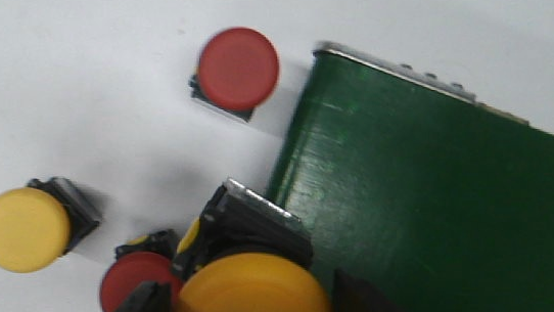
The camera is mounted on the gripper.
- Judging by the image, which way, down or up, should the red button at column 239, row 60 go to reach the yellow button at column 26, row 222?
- down
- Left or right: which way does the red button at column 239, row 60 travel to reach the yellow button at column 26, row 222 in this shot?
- left
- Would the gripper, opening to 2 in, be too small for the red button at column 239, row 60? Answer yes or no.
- no
